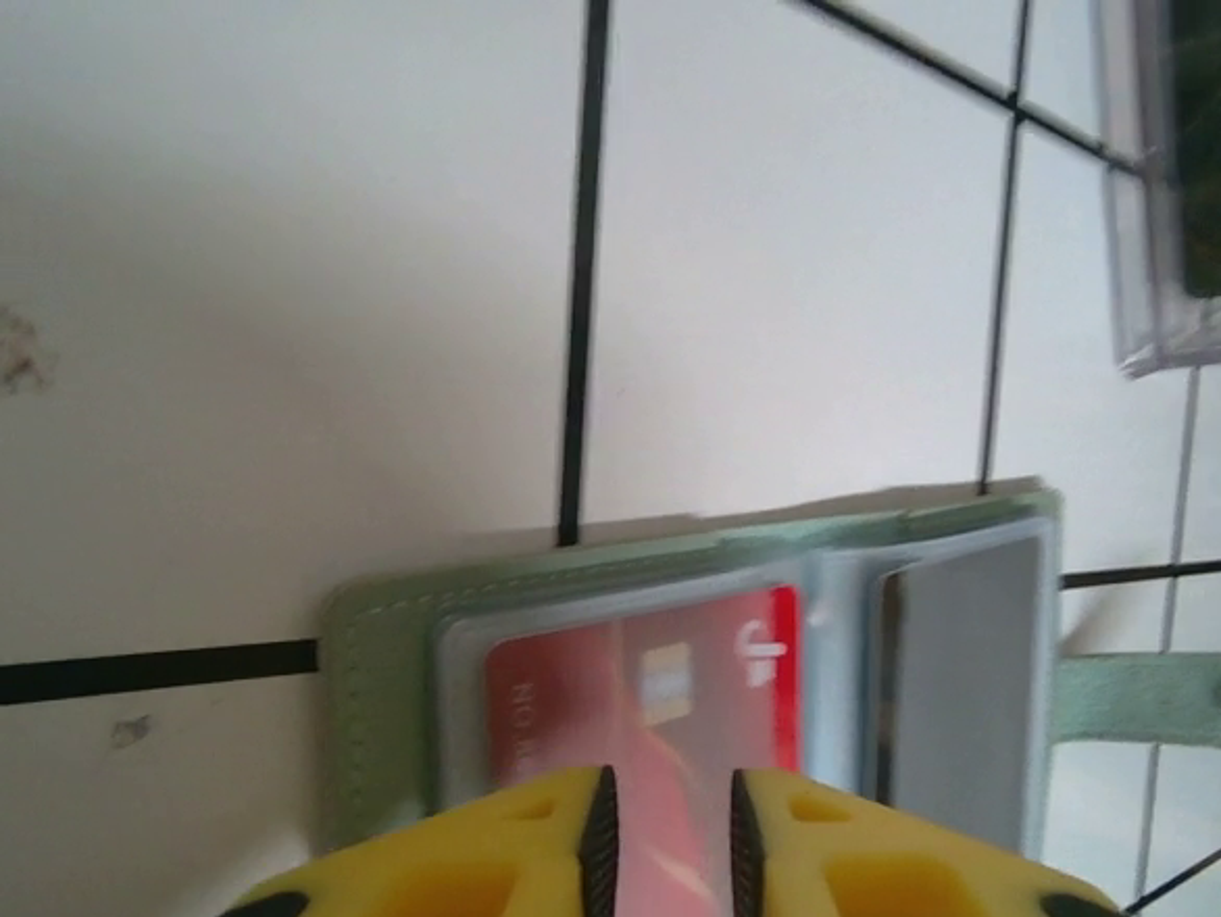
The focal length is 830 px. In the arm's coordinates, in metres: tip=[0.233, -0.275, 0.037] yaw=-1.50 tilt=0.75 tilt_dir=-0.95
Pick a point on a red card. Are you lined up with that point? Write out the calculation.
Red card: pixel (646, 667)
Where the gripper would land if lowered straight down: (587, 755)
Gap right in the image: about 0.010 m
Gap up in the image: about 0.009 m
Image right, in the arm's axes = (cos(yaw), sin(yaw)) = (cos(-1.50), sin(-1.50)) = (0.071, -0.997)
Image up, in the arm's axes = (-sin(yaw), cos(yaw)) = (0.997, 0.071)
Move = gap right * image right + gap up * image up = 0.010 * (0.071, -0.997) + 0.009 * (0.997, 0.071) = (0.010, -0.009) m
Goal = tip + move = (0.233, -0.275) + (0.010, -0.009) = (0.243, -0.284) m
Distance to move = sqrt(0.010^2 + (-0.009)^2) = 0.013 m
Lined up (within 0.02 m)? 0.013 < 0.02, so yes
